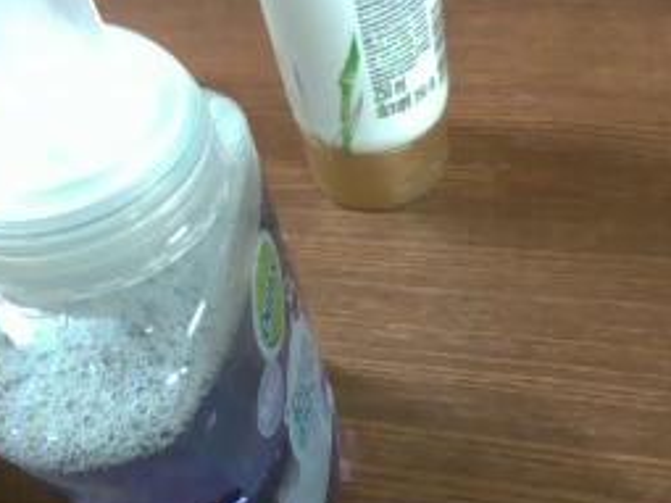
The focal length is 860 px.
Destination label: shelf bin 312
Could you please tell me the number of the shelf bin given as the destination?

The destination is shelf bin 312.

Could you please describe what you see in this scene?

A clear bottle with a white top stands on the left, holding a purplish-blue liquid with foam above it. Near the top is a white tube-like container with a gold-brown cap and printed text. Both are on a brown wood-grain surface.

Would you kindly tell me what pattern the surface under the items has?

It has a streaky wood-grain pattern.

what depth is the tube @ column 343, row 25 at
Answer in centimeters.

Close to 23 cm.

